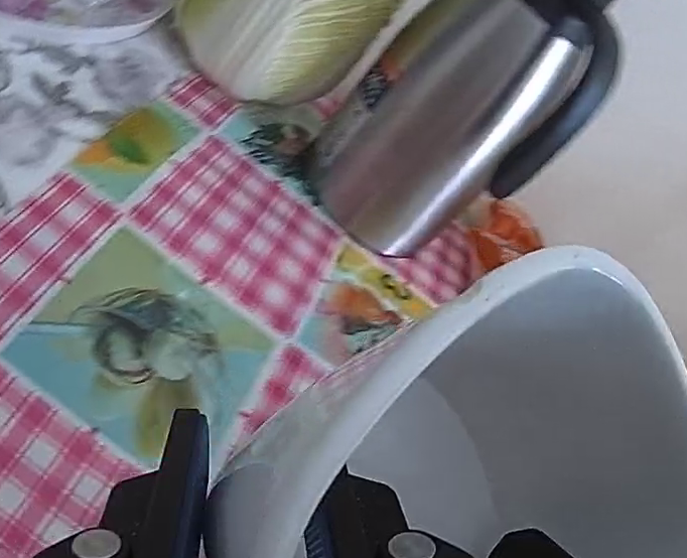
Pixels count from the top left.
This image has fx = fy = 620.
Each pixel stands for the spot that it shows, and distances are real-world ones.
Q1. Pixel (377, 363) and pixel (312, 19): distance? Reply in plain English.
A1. The distance from pixel (377, 363) to pixel (312, 19) is 36.9 centimetres.

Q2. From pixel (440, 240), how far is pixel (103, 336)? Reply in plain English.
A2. The segment joining pixel (440, 240) and pixel (103, 336) has a length of 33.1 centimetres.

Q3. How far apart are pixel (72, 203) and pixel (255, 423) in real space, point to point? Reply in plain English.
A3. Straight-line distance, pixel (72, 203) to pixel (255, 423): 16.3 centimetres.

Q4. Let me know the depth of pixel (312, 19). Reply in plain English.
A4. Pixel (312, 19) sits 40.2 centimetres from the camera.

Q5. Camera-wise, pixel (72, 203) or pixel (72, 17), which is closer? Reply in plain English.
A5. Of pixel (72, 203) and pixel (72, 17), the camera is closer to pixel (72, 203).

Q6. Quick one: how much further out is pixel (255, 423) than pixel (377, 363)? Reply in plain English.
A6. Pixel (255, 423) sits deeper in the scene than pixel (377, 363), by 23.8 centimetres.

